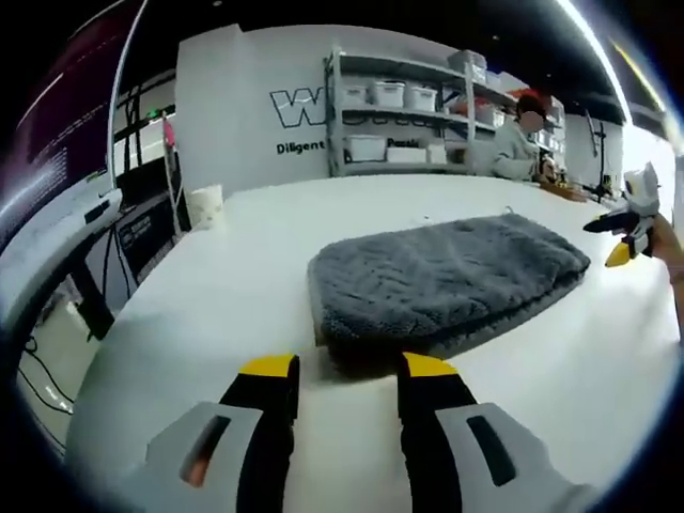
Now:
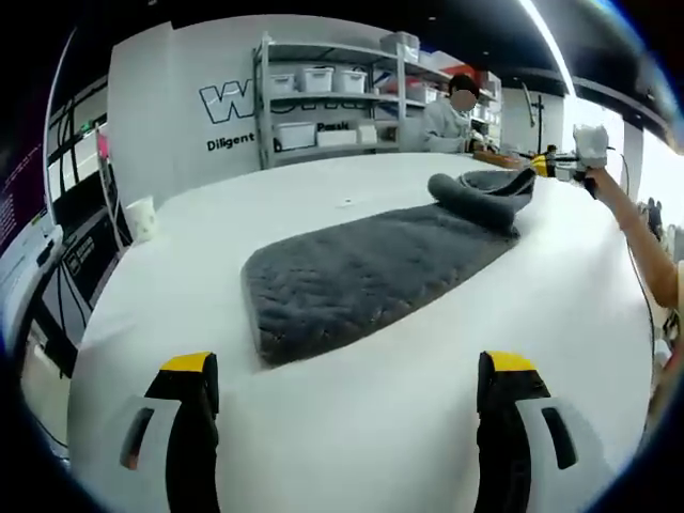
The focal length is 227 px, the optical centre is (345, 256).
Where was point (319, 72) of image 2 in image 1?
[390, 86]
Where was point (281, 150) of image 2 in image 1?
[351, 161]
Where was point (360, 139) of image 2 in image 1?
[430, 158]
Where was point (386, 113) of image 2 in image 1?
[455, 134]
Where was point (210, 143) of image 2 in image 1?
[279, 146]
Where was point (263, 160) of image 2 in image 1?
[332, 169]
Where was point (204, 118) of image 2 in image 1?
[274, 121]
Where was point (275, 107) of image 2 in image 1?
[346, 118]
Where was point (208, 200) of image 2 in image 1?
[277, 198]
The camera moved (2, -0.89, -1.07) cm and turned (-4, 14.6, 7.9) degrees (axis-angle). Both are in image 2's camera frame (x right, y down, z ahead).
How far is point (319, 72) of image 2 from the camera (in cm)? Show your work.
Match in image 1: (390, 86)
Lens distortion: too large to triangulate
Depth ≈ 153.4 cm
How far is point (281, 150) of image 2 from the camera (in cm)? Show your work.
Match in image 1: (351, 161)
Lens distortion: too large to triangulate
Depth ≈ 200.4 cm
